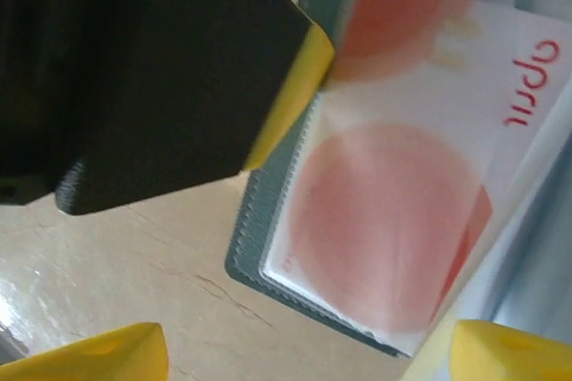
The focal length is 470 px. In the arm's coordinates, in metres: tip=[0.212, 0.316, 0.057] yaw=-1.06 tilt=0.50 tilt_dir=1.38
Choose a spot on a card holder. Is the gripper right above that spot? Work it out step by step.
Card holder: pixel (269, 194)
Where the gripper would land: (367, 270)
Gap right in the image ~ -0.030 m
Gap up in the image ~ 0.020 m
Image right, in the arm's axes = (cos(yaw), sin(yaw)) = (cos(-1.06), sin(-1.06)) = (0.489, -0.872)
Image up, in the arm's axes = (-sin(yaw), cos(yaw)) = (0.872, 0.489)
Move = gap right * image right + gap up * image up = -0.030 * (0.489, -0.872) + 0.020 * (0.872, 0.489) = (0.003, 0.036) m
New position = tip + move = (0.212, 0.316) + (0.003, 0.036) = (0.215, 0.352) m
Length of the move = sqrt(0.003**2 + 0.036**2) = 0.036 m
Lined up (within 0.02 m)? 0.036 >= 0.02, so no
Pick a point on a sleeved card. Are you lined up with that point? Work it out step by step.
Sleeved card: pixel (395, 204)
Where the gripper would land: (367, 270)
Gap right in the image ~ 0.009 m
Gap up in the image ~ 0.020 m
Image right, in the arm's axes = (cos(yaw), sin(yaw)) = (cos(-1.06), sin(-1.06)) = (0.489, -0.872)
Image up, in the arm's axes = (-sin(yaw), cos(yaw)) = (0.872, 0.489)
Move = gap right * image right + gap up * image up = 0.009 * (0.489, -0.872) + 0.020 * (0.872, 0.489) = (0.022, 0.002) m
New position = tip + move = (0.212, 0.316) + (0.022, 0.002) = (0.234, 0.318) m
Length of the move = sqrt(0.022**2 + 0.002**2) = 0.022 m
Lined up (within 0.02 m)? 0.022 >= 0.02, so no
